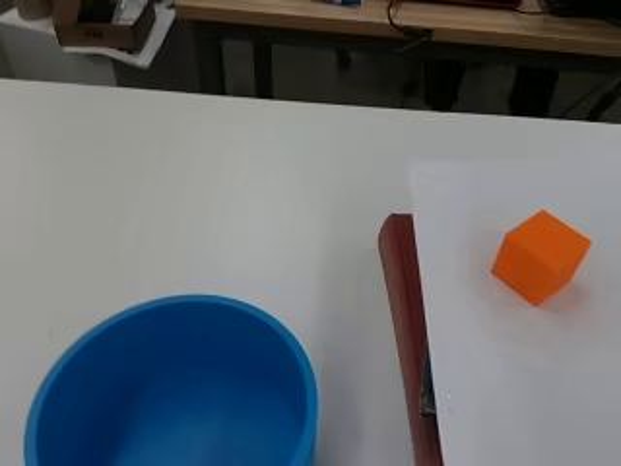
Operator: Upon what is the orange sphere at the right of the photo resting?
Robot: The orange object is a cube rather than a sphere, and it rests on a flat white surface.
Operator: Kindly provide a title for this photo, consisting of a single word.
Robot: Tabletop
Operator: What is the true 3D distance from the point at (259, 144) to the blue bowl at (173, 387)? In cm, please. Reply in plain English.
Robot: The distance of the point at (259, 144) from the blue bowl at (173, 387) is about 33.4 cm.
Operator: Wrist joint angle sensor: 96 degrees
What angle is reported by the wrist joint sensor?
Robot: 96 degrees
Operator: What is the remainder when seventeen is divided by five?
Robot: The remainder is two.
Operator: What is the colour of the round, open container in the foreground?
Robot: Blue
